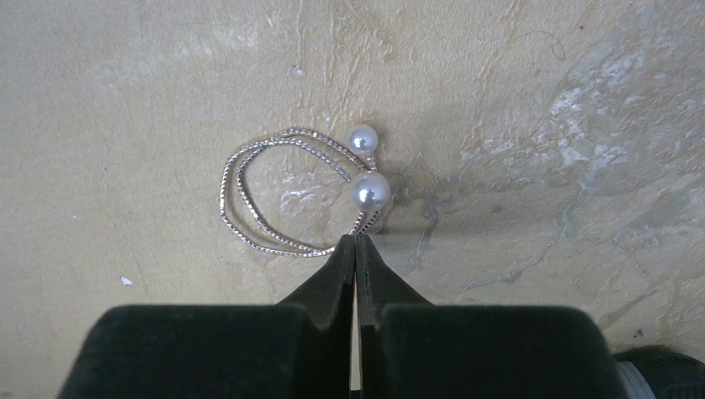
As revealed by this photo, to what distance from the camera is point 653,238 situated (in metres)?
0.147

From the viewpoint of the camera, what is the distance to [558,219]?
147mm

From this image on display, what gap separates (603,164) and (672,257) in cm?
5.7

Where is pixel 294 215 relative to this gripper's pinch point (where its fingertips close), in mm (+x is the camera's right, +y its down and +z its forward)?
(-27, -11, 8)

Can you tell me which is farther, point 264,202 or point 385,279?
point 264,202

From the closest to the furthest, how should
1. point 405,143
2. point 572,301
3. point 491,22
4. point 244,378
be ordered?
point 244,378, point 491,22, point 405,143, point 572,301

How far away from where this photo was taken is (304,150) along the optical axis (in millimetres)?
143

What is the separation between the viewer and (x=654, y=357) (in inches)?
6.56

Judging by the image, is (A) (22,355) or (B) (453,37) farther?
(A) (22,355)

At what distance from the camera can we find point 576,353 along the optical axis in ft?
0.101

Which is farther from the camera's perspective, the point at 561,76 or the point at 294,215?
the point at 294,215

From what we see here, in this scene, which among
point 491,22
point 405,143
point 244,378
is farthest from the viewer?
point 405,143

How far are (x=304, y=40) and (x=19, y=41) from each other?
0.109m

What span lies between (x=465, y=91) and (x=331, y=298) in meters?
0.088

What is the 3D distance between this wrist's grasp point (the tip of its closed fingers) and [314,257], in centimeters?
2.7

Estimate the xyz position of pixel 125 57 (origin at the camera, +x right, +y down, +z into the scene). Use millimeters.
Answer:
(-87, -55, 133)

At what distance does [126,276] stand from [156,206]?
0.051 metres

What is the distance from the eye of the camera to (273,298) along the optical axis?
0.597 ft

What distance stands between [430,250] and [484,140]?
0.053 m

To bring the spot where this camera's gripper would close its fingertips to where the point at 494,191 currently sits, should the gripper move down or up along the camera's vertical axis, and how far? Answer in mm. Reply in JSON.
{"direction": "up", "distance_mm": 21}

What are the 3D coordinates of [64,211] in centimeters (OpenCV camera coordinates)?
(-13.9, 0.3, 16.9)

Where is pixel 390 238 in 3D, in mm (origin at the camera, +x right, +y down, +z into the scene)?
(14, 14, 159)

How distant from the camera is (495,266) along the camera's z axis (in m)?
0.161

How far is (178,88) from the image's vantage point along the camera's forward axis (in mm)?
137

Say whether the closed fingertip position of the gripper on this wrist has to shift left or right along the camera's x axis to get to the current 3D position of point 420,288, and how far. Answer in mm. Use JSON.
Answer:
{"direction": "right", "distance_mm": 30}

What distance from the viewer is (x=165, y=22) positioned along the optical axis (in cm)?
12.6

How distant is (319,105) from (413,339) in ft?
0.380
